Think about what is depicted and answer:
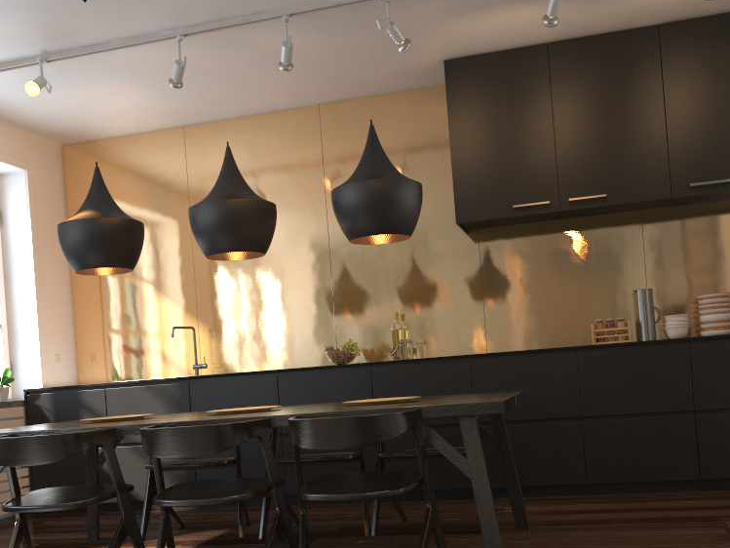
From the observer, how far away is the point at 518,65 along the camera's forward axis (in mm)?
5569

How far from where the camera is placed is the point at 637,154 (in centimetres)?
533

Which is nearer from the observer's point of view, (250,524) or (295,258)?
(250,524)

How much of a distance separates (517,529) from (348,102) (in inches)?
135

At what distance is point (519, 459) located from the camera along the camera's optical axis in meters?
5.10

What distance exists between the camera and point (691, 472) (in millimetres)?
4855

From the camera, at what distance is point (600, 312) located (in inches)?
226

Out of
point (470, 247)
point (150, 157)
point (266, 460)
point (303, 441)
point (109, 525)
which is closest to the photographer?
point (303, 441)

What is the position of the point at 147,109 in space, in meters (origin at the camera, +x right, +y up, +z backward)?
(-1.53, 1.15, -6.22)

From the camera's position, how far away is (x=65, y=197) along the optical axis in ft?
22.5

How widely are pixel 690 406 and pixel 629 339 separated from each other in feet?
2.35

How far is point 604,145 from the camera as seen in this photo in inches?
212

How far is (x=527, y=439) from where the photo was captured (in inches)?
201

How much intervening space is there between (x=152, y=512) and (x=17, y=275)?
2.08m

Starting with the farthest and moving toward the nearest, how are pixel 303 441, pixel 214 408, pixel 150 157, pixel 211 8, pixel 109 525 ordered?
pixel 150 157
pixel 214 408
pixel 109 525
pixel 211 8
pixel 303 441

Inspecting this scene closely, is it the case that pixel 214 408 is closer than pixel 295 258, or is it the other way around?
pixel 214 408

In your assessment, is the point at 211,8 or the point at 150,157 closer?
the point at 211,8

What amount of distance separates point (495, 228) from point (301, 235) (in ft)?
4.60

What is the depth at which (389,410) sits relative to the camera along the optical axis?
10.6 ft

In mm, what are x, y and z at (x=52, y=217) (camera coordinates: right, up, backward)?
(-2395, 423, -6664)

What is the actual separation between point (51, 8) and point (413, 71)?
234 cm

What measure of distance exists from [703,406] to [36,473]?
14.5ft

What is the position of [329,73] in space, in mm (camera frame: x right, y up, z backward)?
(-230, 1296, -5797)
